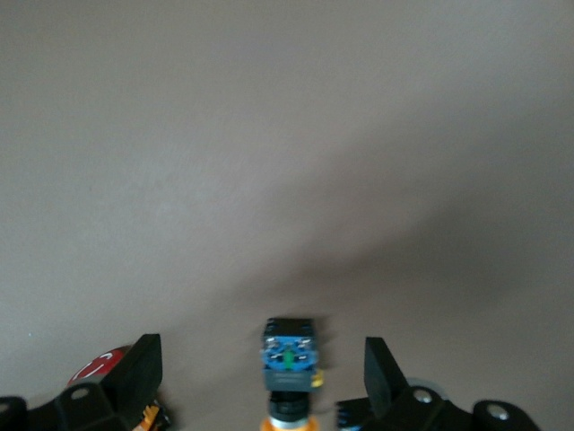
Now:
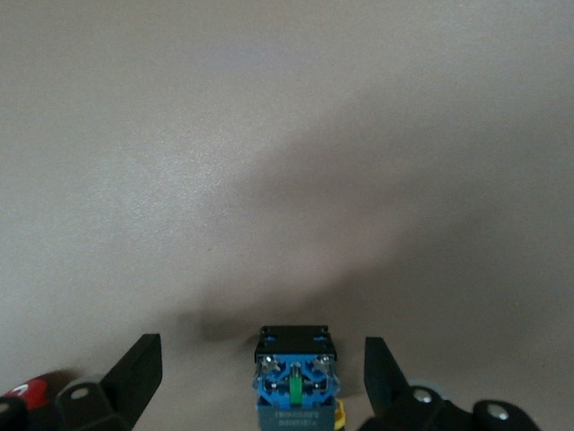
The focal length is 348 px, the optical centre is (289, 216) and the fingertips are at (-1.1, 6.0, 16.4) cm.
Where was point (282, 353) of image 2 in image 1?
[280, 335]
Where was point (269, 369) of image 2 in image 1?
[271, 346]
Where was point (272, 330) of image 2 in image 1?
[274, 321]
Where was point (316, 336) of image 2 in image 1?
[303, 325]
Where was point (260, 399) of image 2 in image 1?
[264, 365]
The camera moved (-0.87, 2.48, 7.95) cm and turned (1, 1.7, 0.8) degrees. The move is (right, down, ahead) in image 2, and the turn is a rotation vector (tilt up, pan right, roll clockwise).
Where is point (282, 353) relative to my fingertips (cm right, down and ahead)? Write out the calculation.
Same point in image 1: (280, 335)
Lens distortion: small
Corrected for the turn = (280, 335) rotated by (-1, -1.7, -0.8) degrees = (271, 342)
Parallax in x = 271 - 282 = -11 px
Pixels from centre = 271 - 289 = -18 px
Depth = (focal length * move right - pixels from centre * move ahead) / parallax = (348 * (-0.87) - (-18) * 7.95) / (-11) = (-302.76 - (-143.1)) / (-11) = -159.66 / (-11) = 14.5 cm
Right of the camera = (x - centre x) * depth / focal length = (282 - 289) * 14.5 / 348 = -0.3 cm
Down from the camera = (y - centre y) * depth / focal length = (353 - 216) * 14.5 / 348 = 5.7 cm
From the fingertips = (right, down, depth) - fingertips = (-0.3, 5.7, 14.5) - (-1.1, 6.0, 16.4) = (0.8, -0.3, -1.9) cm
Between the fingers? yes
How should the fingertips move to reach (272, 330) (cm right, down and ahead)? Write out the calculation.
Same point in image 1: (274, 321)
Lens distortion: small
Corrected for the turn = (274, 321) rotated by (-1, -1.7, -0.8) degrees = (265, 328)
Parallax in x = 265 - 272 = -7 px, too small to triangulate
Depth ~ 16.5 cm
Right of the camera = (x - centre x) * depth / focal length = (272 - 289) * 16.5 / 348 = -0.8 cm
Down from the camera = (y - centre y) * depth / focal length = (330 - 216) * 16.5 / 348 = 5.4 cm
From the fingertips = (right, down, depth) - fingertips = (-0.8, 5.4, 16.5) - (-1.1, 6.0, 16.4) = (0.3, -0.6, 0.1) cm
Between the fingers? yes
